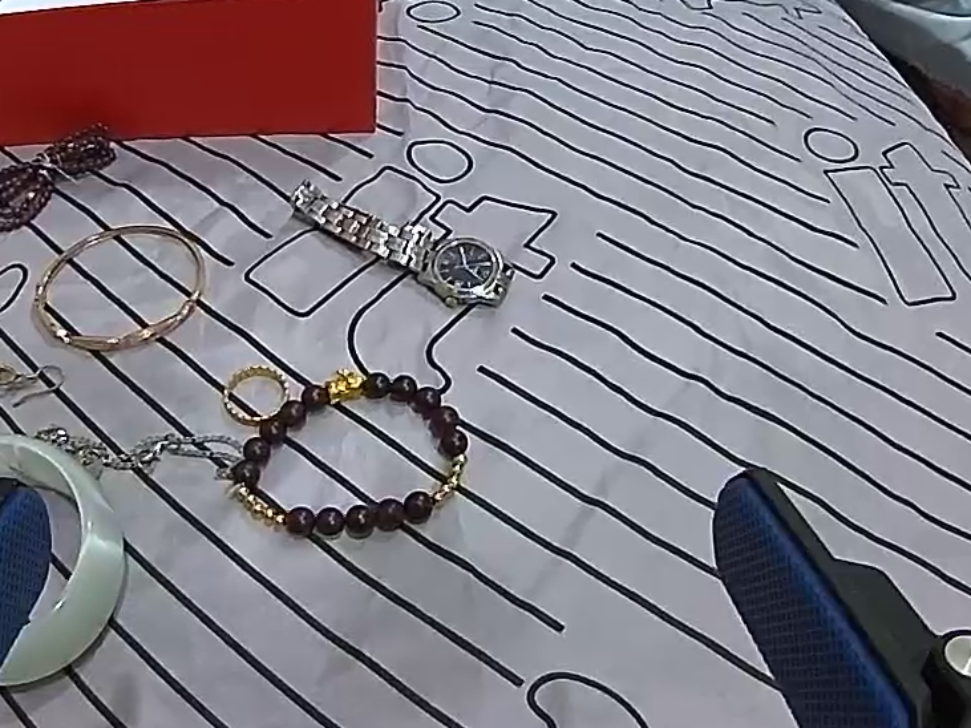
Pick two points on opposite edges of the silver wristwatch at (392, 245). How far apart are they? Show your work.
Physical span: about 8.2 cm
Edges: (294, 209), (506, 287)
Apparent span = sqrt((506 - 294)^2 + (287 - 209)^2) = 226 px
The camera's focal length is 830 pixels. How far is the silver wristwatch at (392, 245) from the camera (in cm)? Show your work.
Distance from the camera = focal length * physical span / apparent span = 830 * 8.2 / 226 = 30.1 cm
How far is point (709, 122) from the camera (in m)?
0.336
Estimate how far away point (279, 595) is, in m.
0.201
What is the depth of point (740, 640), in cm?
18.6
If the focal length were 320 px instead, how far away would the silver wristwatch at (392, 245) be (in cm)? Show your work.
Distance from the camera = focal length * physical span / apparent span = 320 * 8.2 / 226 = 11.6 cm
